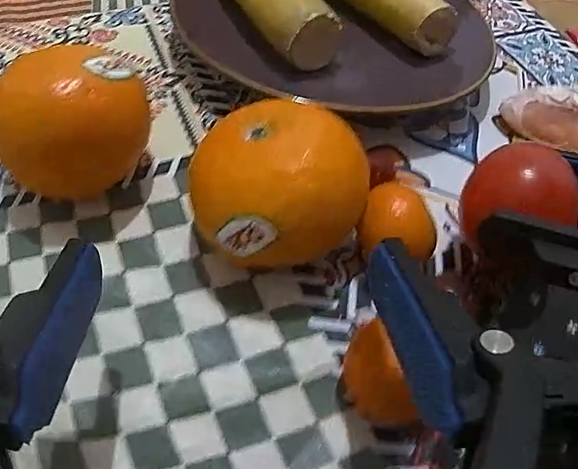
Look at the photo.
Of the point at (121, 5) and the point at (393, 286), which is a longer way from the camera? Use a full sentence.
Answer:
From the camera's viewpoint, the farther of the point at (121, 5) and the point at (393, 286) is the point at (121, 5).
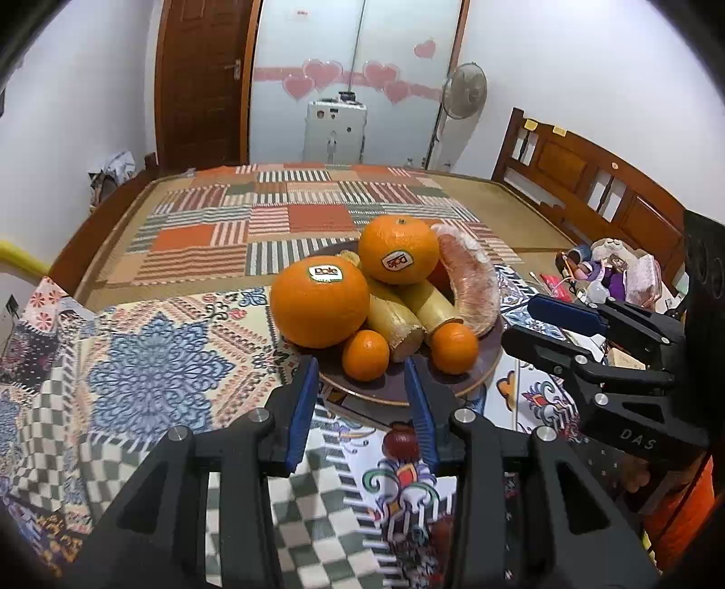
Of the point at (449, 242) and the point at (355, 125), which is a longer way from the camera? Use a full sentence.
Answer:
From the camera's viewpoint, the farther of the point at (449, 242) and the point at (355, 125) is the point at (355, 125).
